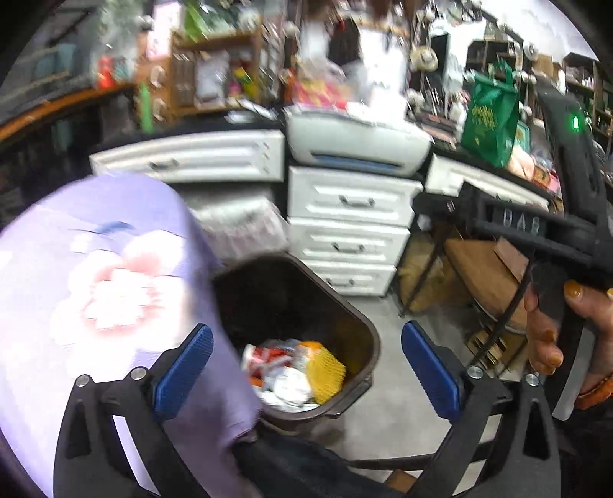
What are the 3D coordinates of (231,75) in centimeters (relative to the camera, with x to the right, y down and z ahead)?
(-27.8, -67.4, 64.5)

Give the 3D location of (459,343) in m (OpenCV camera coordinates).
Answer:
(0.717, 0.400, 0.878)

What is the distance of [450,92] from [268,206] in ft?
3.119

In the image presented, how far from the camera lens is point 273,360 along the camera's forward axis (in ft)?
1.521

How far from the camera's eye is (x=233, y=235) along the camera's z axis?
75.0 centimetres

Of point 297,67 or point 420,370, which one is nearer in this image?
point 420,370

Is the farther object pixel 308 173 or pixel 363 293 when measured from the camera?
pixel 363 293

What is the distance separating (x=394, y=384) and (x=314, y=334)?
52.4 cm

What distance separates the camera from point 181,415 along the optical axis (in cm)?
11.0

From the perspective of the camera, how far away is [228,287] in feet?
1.402

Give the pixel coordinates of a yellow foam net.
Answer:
(326, 370)

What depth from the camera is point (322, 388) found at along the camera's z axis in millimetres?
368

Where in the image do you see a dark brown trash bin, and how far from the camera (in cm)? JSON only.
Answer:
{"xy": [364, 337], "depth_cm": 34.6}

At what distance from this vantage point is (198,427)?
12.5cm

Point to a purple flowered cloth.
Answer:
(96, 291)

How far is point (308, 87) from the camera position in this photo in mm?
556

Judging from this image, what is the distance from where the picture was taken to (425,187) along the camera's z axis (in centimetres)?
68.7

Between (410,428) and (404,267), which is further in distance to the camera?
(404,267)

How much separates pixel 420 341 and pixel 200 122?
820mm

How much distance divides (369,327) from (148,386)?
320 millimetres
